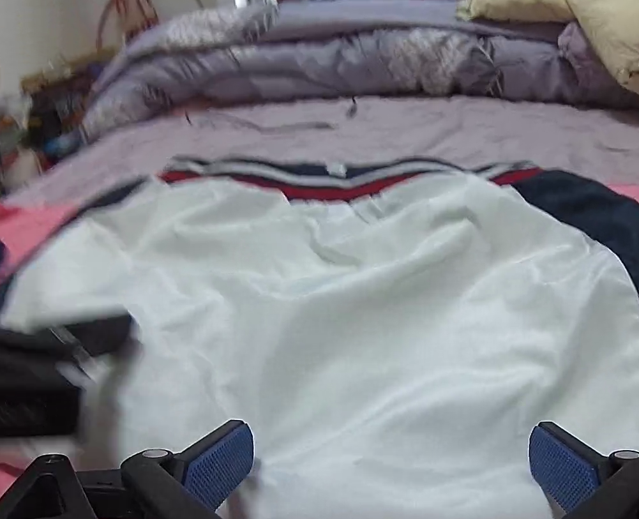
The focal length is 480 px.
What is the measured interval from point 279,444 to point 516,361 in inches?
3.83

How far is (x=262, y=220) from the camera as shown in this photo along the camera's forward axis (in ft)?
1.012

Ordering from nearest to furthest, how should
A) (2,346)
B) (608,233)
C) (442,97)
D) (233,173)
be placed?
(2,346) < (608,233) < (233,173) < (442,97)

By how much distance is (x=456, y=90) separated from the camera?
827mm

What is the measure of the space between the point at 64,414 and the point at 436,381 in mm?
131

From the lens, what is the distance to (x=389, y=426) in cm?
16.2

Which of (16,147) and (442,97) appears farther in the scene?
(16,147)

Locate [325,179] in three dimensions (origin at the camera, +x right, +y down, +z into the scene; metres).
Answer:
(0.004, -0.061, 0.363)

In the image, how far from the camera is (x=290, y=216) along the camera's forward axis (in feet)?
1.003

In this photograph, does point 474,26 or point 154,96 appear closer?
point 474,26

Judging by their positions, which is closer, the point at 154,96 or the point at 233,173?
the point at 233,173

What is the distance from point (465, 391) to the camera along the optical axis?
0.165 meters

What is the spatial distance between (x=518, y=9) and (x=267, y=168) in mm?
651

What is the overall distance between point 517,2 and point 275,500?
0.886 m

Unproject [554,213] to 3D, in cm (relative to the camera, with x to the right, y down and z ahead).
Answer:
(14.0, -3.1, 26.4)

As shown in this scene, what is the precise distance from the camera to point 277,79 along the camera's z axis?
3.055ft

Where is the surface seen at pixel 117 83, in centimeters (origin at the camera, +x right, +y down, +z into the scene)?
(-49.7, -43.2, 103.6)

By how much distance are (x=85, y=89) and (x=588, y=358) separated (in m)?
2.232

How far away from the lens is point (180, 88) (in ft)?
3.347

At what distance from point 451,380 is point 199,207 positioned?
0.717 feet

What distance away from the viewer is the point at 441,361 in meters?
0.185

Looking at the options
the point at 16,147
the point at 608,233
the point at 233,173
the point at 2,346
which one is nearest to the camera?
the point at 2,346

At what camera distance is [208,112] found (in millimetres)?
989
